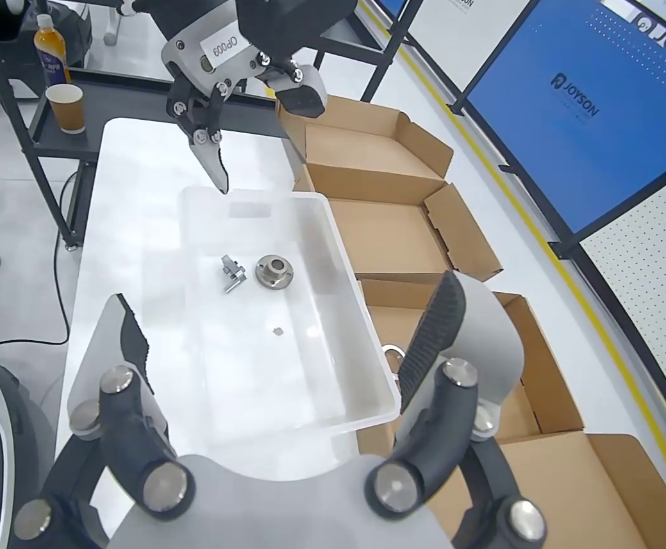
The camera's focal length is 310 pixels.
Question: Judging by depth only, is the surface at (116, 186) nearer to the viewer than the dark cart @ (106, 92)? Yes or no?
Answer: yes

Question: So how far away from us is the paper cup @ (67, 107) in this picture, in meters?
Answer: about 0.567 meters

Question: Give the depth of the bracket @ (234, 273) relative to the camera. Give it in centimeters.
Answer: about 39.3 centimeters

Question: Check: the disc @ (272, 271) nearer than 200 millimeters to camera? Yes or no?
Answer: no

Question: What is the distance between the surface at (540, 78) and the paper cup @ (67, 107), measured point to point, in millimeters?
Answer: about 2518 millimeters

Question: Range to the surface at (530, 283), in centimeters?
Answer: about 167.8 centimeters

